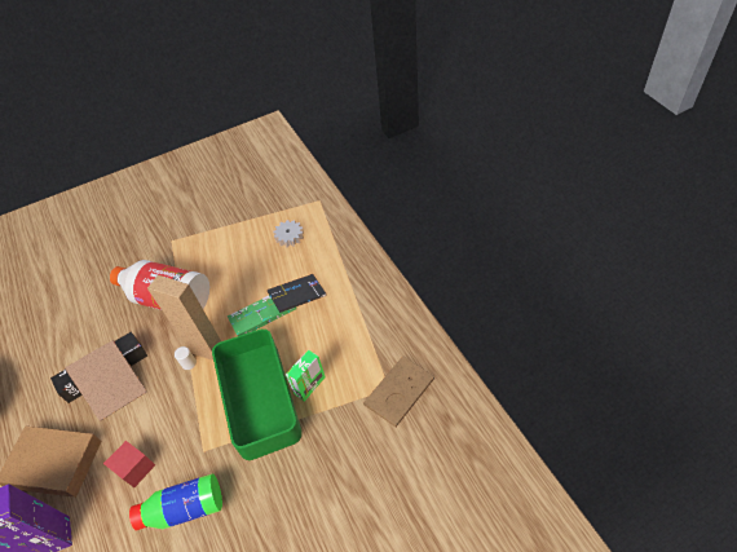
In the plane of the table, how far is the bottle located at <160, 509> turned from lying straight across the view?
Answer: 15°
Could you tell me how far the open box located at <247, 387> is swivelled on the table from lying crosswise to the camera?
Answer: 71°
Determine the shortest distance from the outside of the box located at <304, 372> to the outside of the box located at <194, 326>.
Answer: 13.3cm
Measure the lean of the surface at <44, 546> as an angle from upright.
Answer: 0°
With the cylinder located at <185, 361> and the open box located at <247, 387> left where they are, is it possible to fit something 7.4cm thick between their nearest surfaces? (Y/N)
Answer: N
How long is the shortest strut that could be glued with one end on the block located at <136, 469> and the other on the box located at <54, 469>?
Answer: 3.8cm
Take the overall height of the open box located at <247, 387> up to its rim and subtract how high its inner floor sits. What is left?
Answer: 4.2cm
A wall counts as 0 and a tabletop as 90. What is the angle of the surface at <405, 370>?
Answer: 89°
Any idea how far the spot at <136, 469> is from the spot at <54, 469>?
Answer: 10.7cm
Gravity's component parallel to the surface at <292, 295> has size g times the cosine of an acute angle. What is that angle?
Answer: 79°
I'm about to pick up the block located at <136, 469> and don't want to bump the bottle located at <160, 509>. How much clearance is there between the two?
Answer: 3.4cm
